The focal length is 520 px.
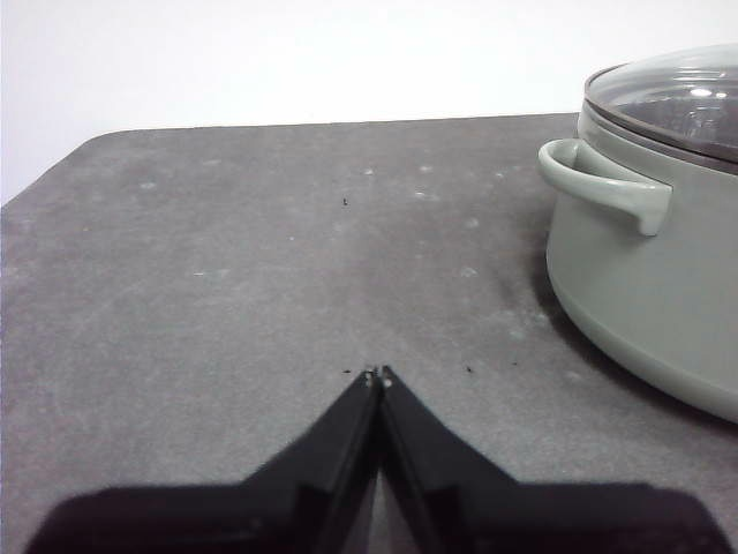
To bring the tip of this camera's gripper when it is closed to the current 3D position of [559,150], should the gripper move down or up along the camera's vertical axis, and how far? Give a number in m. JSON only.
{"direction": "up", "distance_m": 0.094}

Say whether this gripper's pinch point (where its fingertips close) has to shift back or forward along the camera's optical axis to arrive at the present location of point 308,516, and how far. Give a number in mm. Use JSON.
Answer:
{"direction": "back", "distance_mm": 73}

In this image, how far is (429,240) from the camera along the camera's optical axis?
0.440 m

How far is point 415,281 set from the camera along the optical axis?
1.273ft

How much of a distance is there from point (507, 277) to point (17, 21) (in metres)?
0.674

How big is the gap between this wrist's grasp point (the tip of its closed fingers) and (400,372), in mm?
176

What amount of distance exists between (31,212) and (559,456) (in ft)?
1.664

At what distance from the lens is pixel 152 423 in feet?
0.907

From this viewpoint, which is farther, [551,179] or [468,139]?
[468,139]

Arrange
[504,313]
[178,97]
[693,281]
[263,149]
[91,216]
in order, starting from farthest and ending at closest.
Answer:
[178,97] → [263,149] → [91,216] → [504,313] → [693,281]

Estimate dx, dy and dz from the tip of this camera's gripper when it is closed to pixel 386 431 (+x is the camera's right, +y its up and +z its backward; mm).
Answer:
(2, -3, 29)

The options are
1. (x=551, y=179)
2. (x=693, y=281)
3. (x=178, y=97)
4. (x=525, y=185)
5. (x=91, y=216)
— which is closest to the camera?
(x=693, y=281)

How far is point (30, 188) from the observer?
21.88 inches

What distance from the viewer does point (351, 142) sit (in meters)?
0.665

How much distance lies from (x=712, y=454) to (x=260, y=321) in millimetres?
264

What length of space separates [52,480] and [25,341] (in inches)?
4.94

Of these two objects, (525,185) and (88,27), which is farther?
(88,27)

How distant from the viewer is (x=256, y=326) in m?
0.344

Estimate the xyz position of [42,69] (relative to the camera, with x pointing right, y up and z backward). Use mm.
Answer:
(-431, 267, -673)

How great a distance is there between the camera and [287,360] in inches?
12.43

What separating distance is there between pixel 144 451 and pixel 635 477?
235 millimetres

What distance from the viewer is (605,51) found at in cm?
74.0

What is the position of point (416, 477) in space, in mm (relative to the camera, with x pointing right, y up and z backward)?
(6, -30, -80)

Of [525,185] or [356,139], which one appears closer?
[525,185]

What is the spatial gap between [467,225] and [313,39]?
391mm

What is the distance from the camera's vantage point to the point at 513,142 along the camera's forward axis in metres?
0.645

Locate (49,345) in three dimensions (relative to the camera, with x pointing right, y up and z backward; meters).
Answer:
(-0.206, -0.043, -0.330)
